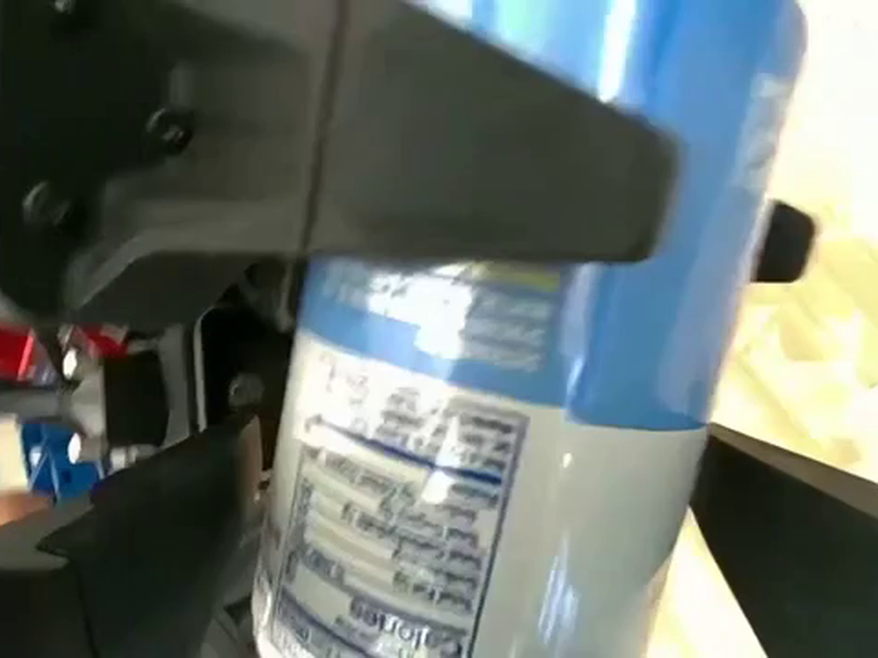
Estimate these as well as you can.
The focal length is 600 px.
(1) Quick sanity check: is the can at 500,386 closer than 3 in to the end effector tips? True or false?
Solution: true
